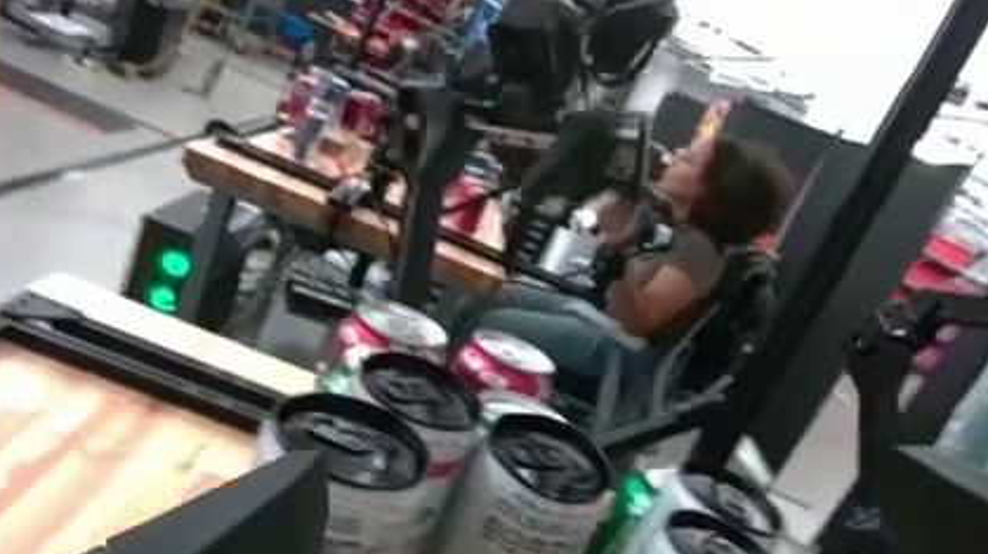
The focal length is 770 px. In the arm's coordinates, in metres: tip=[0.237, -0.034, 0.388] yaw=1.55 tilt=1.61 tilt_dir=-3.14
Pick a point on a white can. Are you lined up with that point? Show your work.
White can: at (406, 383)
Where the gripper would land if it went straight down: below the image
Gap right in the image: about -0.038 m
Gap up in the image: about 0.188 m
Image right, in the arm's axes = (cos(yaw), sin(yaw)) = (cos(1.55), sin(1.55)) = (0.021, 1.000)
Image up, in the arm's axes = (-sin(yaw), cos(yaw)) = (-1.000, 0.021)
Move = gap right * image right + gap up * image up = -0.038 * (0.021, 1.000) + 0.188 * (-1.000, 0.021) = (-0.189, -0.034) m
Goal = tip + move = (0.237, -0.034) + (-0.189, -0.034) = (0.048, -0.068) m
Length of the move = sqrt((-0.189)^2 + (-0.034)^2) = 0.192 m
Lined up (within 0.02 m)? 0.192 >= 0.02, so no
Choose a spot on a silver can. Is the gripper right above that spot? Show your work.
Silver can: at (710, 489)
Where the gripper would land if it went straight down: below the image
Gap right in the image: about 0.103 m
Gap up in the image: about 0.208 m
Image right, in the arm's axes = (cos(yaw), sin(yaw)) = (cos(1.55), sin(1.55)) = (0.021, 1.000)
Image up, in the arm's axes = (-sin(yaw), cos(yaw)) = (-1.000, 0.021)
Move = gap right * image right + gap up * image up = 0.103 * (0.021, 1.000) + 0.208 * (-1.000, 0.021) = (-0.206, 0.107) m
Goal = tip + move = (0.237, -0.034) + (-0.206, 0.107) = (0.031, 0.073) m
Length of the move = sqrt((-0.206)^2 + 0.107^2) = 0.232 m
Lined up (within 0.02 m)? 0.232 >= 0.02, so no
